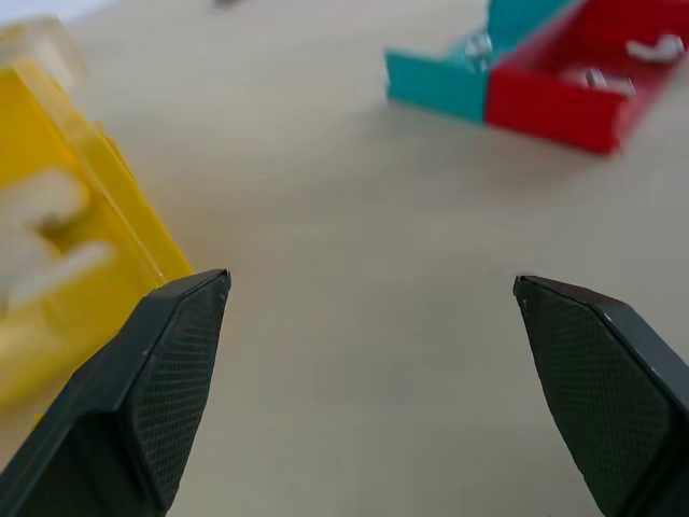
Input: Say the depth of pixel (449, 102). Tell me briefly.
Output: Approximately 286 millimeters.
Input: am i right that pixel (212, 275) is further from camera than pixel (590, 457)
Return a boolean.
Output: true
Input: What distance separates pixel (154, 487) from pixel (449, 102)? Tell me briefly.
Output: It comes to 282 millimeters.
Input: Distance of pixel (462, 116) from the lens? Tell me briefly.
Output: It's 284 millimeters away.
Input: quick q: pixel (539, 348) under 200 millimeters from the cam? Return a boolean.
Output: true
